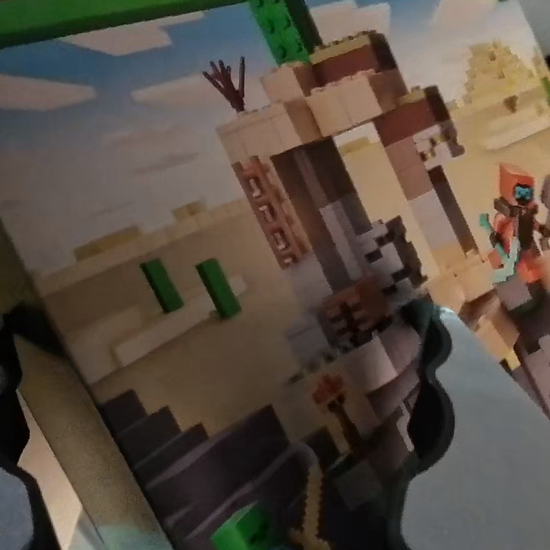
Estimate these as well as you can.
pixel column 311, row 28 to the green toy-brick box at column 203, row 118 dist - 0.046 metres
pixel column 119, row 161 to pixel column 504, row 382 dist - 0.088 metres
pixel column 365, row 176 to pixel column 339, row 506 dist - 0.085 metres
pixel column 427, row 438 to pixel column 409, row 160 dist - 0.086 metres
